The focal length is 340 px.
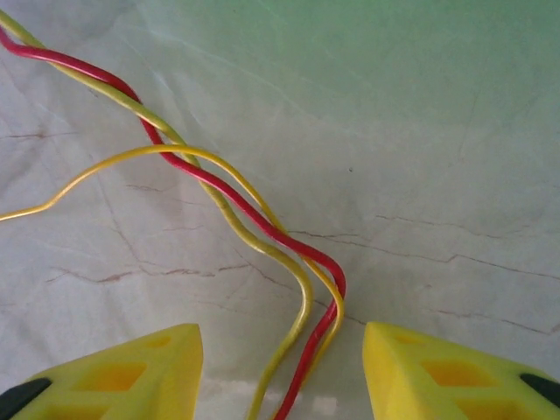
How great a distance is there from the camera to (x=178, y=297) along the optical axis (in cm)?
11.0

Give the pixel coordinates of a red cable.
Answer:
(262, 225)

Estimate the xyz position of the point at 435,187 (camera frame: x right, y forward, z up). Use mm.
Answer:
(47, 100, 7)

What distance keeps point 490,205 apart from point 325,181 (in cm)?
4.8

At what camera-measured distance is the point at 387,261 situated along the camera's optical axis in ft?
0.337

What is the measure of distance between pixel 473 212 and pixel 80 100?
0.128m

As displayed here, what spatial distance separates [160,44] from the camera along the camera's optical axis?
108 mm

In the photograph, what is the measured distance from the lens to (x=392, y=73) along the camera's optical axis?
3.97 inches

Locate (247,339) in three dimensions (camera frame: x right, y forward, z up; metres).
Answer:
(-0.009, 0.108, -0.040)

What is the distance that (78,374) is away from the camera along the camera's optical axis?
6.7 cm

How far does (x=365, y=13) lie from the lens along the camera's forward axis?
101 mm

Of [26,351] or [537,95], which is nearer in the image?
[537,95]

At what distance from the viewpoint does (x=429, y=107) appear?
100 millimetres

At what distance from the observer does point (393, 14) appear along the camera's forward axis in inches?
3.95

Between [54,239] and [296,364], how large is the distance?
90 millimetres

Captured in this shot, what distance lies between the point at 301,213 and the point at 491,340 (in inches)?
2.64

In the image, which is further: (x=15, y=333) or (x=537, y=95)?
(x=15, y=333)
